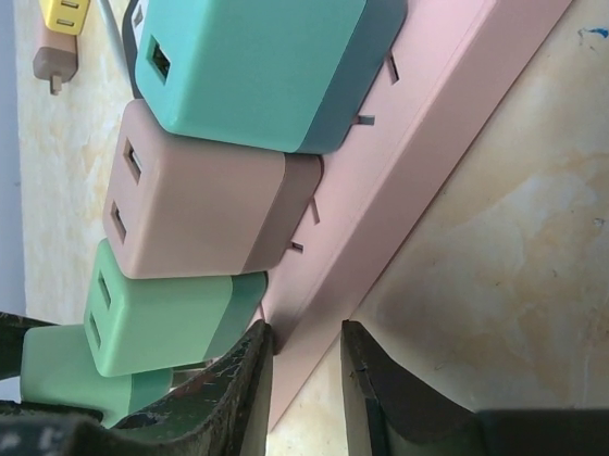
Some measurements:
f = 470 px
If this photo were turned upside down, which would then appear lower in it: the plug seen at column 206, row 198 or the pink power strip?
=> the pink power strip
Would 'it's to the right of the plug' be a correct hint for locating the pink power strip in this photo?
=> yes
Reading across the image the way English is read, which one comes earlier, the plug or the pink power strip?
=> the plug
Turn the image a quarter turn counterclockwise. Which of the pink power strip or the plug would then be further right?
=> the plug
